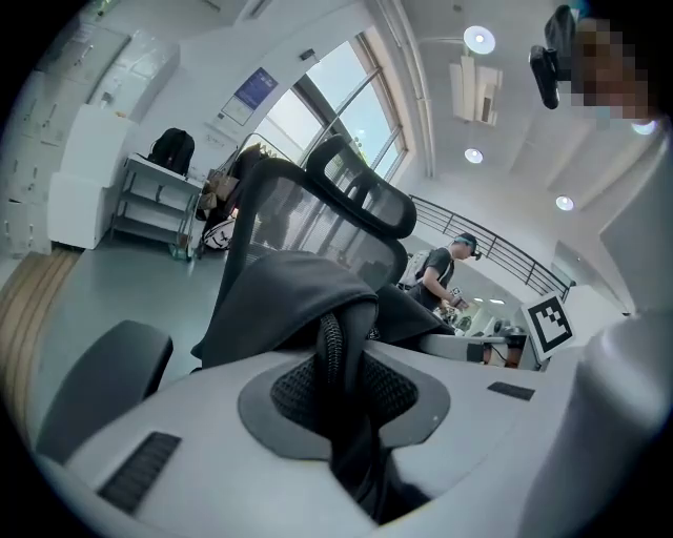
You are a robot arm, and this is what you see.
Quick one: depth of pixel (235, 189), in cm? about 141.6 cm
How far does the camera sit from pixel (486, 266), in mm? about 3672 mm
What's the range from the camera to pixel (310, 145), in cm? about 223.2 cm
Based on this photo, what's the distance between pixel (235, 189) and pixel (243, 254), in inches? about 63.6 in
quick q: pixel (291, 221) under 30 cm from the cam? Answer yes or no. no
